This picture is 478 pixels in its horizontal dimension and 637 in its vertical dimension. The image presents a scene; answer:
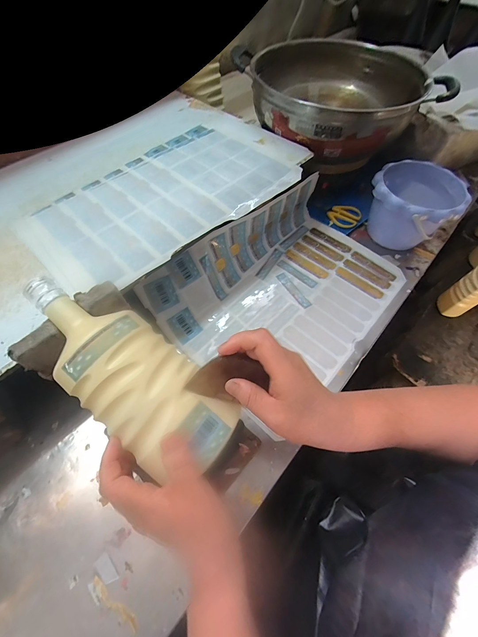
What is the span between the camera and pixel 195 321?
45.2 centimetres

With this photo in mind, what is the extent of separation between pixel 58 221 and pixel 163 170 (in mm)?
186

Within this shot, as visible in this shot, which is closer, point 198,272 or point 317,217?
point 198,272

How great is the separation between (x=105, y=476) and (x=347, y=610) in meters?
0.223

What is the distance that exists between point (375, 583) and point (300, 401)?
14.1cm

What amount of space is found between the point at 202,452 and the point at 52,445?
0.822ft

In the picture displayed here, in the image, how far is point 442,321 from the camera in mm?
791

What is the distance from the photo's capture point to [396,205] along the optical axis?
458 millimetres

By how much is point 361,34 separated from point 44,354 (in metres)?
1.757

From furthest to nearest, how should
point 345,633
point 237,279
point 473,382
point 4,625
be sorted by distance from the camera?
point 473,382, point 237,279, point 4,625, point 345,633

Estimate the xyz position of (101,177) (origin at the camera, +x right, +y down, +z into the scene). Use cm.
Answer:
(-23.2, -23.7, 45.7)

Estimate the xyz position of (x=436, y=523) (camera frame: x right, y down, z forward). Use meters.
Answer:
(0.148, 0.154, 0.204)

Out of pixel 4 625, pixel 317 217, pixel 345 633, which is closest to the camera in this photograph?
pixel 345 633

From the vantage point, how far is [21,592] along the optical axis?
29.5 centimetres

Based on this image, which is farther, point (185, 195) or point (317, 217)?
point (317, 217)

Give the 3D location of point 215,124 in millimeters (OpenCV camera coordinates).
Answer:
(-47, -384, 537)

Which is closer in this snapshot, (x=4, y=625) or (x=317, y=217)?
(x=4, y=625)

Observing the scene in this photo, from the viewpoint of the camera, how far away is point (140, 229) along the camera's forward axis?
0.390 m

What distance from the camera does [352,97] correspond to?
56.8 cm

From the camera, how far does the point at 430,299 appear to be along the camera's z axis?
116.1 centimetres

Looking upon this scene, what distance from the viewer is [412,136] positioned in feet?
1.960

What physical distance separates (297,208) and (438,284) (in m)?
0.928

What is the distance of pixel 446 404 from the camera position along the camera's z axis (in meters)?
0.273
